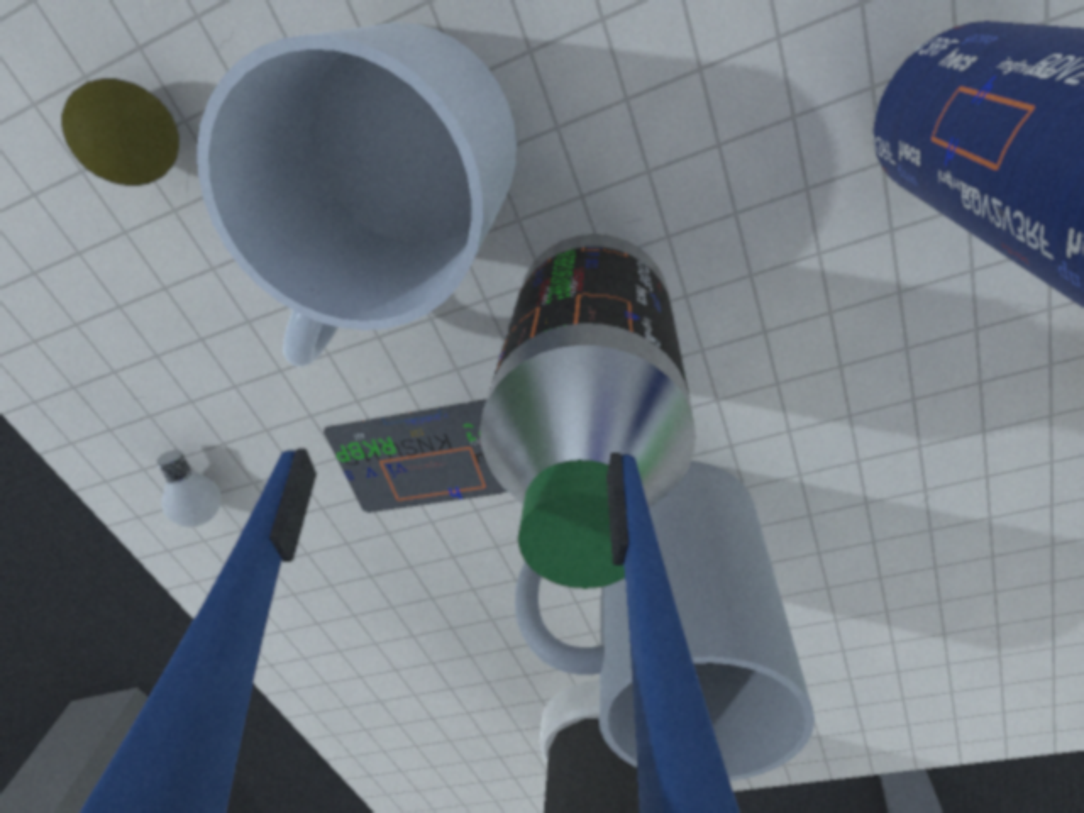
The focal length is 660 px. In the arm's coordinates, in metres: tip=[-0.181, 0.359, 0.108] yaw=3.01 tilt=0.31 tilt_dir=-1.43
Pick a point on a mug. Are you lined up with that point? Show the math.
Mug: pixel (356, 173)
Spot straight below the gripper: (531, 237)
Error right in the image ≈ -0.066 m
Error up in the image ≈ 0.023 m
Image right, in the arm's axes = (cos(yaw), sin(yaw)) = (cos(3.01), sin(3.01)) = (-0.991, 0.131)
Image up, in the arm's axes = (-sin(yaw), cos(yaw)) = (-0.131, -0.991)
Move = error right * image right + error up * image up = -0.066 * (-0.991, 0.131) + 0.023 * (-0.131, -0.991) = (0.062, -0.031) m
New position = tip + move = (-0.181, 0.359) + (0.062, -0.031) = (-0.119, 0.328) m
Distance to move = sqrt(0.062^2 + (-0.031)^2) = 0.069 m
Lined up (within 0.02 m)? 0.069 >= 0.02, so no
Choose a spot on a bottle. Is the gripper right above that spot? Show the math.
Bottle: pixel (586, 402)
Spot straight below the gripper: (531, 237)
Error right in the image ≈ 0.025 m
Error up in the image ≈ -0.007 m
Image right, in the arm's axes = (cos(yaw), sin(yaw)) = (cos(3.01), sin(3.01)) = (-0.991, 0.131)
Image up, in the arm's axes = (-sin(yaw), cos(yaw)) = (-0.131, -0.991)
Move = error right * image right + error up * image up = 0.025 * (-0.991, 0.131) + (-0.007) * (-0.131, -0.991) = (-0.024, 0.010) m
New position = tip + move = (-0.181, 0.359) + (-0.024, 0.010) = (-0.205, 0.369) m
Distance to move = sqrt((-0.024)^2 + 0.010^2) = 0.026 m
Lined up (within 0.02 m)? 0.026 >= 0.02, so no
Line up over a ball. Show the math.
Ball: pixel (121, 131)
Spot straight below the gripper: (531, 237)
Error right in the image ≈ -0.133 m
Error up in the image ≈ 0.040 m
Image right, in the arm's axes = (cos(yaw), sin(yaw)) = (cos(3.01), sin(3.01)) = (-0.991, 0.131)
Image up, in the arm's axes = (-sin(yaw), cos(yaw)) = (-0.131, -0.991)
Move = error right * image right + error up * image up = -0.133 * (-0.991, 0.131) + 0.040 * (-0.131, -0.991) = (0.127, -0.057) m
New position = tip + move = (-0.181, 0.359) + (0.127, -0.057) = (-0.054, 0.302) m
Distance to move = sqrt(0.127^2 + (-0.057)^2) = 0.139 m
Lined up to begin with (within 0.02 m)? 0.139 >= 0.02, so no
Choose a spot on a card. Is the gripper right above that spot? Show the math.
Card: pixel (415, 458)
Spot straight below the gripper: (531, 237)
Error right in the image ≈ -0.056 m
Error up in the image ≈ -0.110 m
Image right, in the arm's axes = (cos(yaw), sin(yaw)) = (cos(3.01), sin(3.01)) = (-0.991, 0.131)
Image up, in the arm's axes = (-sin(yaw), cos(yaw)) = (-0.131, -0.991)
Move = error right * image right + error up * image up = -0.056 * (-0.991, 0.131) + (-0.110) * (-0.131, -0.991) = (0.070, 0.102) m
New position = tip + move = (-0.181, 0.359) + (0.070, 0.102) = (-0.111, 0.461) m
Distance to move = sqrt(0.070^2 + 0.102^2) = 0.124 m
Lined up (within 0.02 m)? 0.124 >= 0.02, so no
